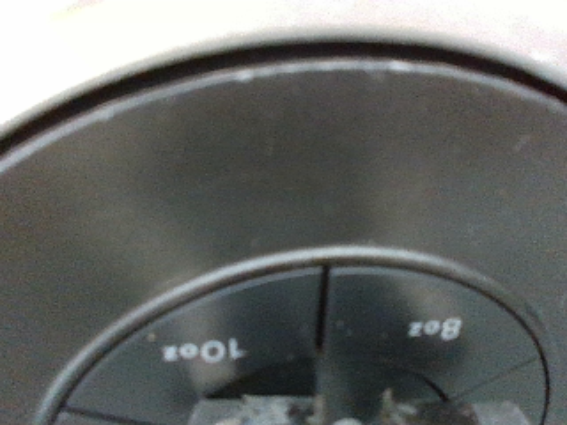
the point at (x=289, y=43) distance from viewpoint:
45 mm
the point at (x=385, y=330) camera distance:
61 mm
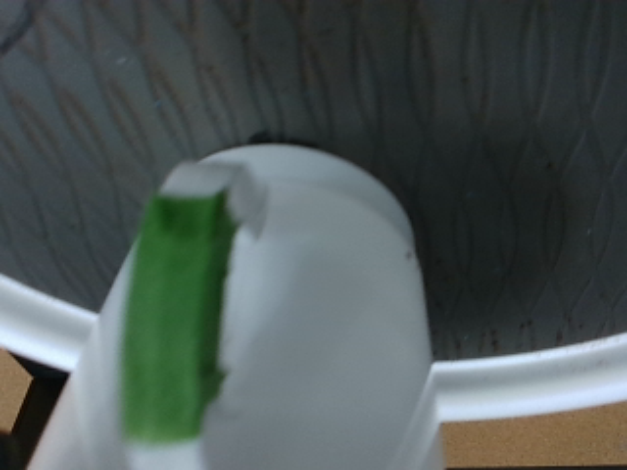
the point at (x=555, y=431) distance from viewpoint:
596 mm
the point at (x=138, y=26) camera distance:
109 mm
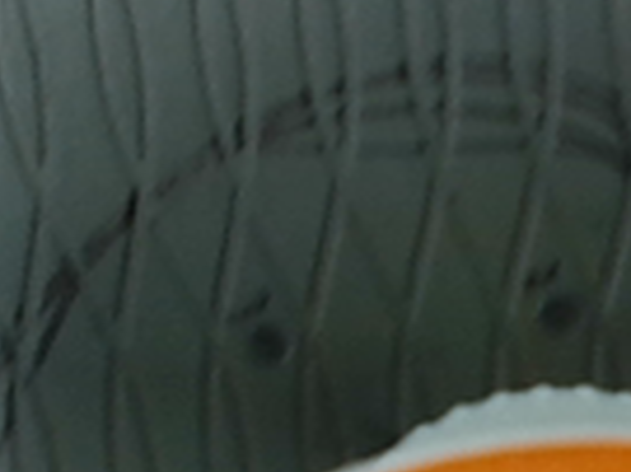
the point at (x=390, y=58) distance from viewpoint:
141 mm
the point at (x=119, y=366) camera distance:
150 mm
